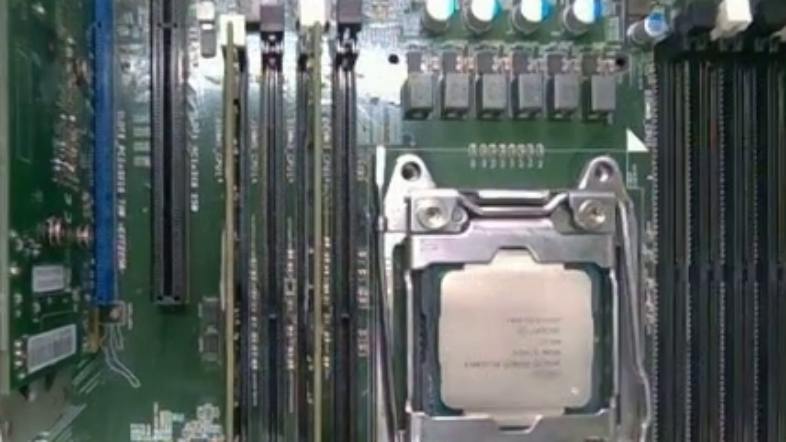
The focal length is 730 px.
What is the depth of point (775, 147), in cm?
20.7
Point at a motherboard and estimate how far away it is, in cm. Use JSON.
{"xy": [206, 191], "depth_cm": 20.5}
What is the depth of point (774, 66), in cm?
20.6
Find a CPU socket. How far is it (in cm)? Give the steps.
Pixel: (509, 338)
Edges: (373, 334), (643, 326)
Apparent span = √((643 − 373)² + (334 − 326)²) = 270 px
Actual span ≈ 7.6 cm
Depth = focal length × actual span ÷ apparent span = 730 × 7.6 ÷ 270 = 20.5 cm
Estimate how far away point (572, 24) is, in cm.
20.6
